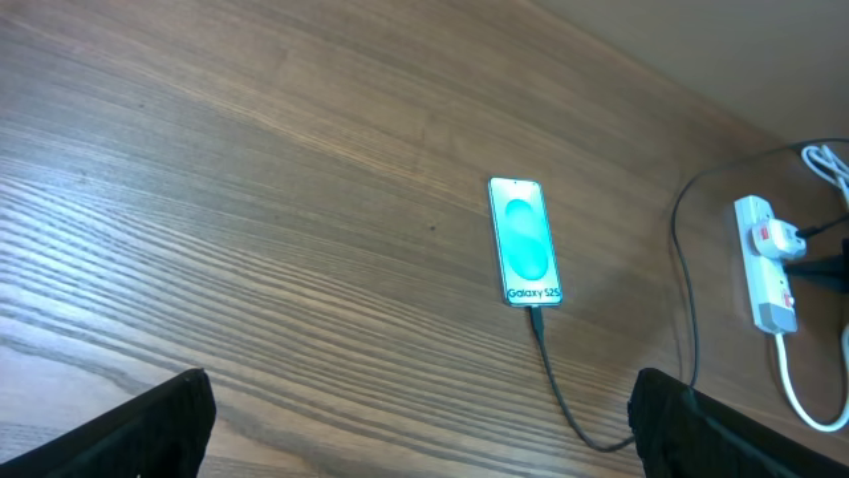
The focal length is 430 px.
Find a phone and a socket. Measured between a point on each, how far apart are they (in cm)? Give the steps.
Phone: pixel (520, 218), depth: about 47.9 cm
Socket: pixel (774, 312), depth: about 57.0 cm
Offset in the image plane: about 38.1 cm
Depth offset = 57.0 - 47.9 = 9.1 cm
Distance = sqrt(offset in the image plane^2 + depth offset^2) = sqrt(38.1^2 + 9.1^2) = 39.2 cm
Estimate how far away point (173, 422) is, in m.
0.080
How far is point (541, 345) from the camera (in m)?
0.436
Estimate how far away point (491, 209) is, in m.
0.473
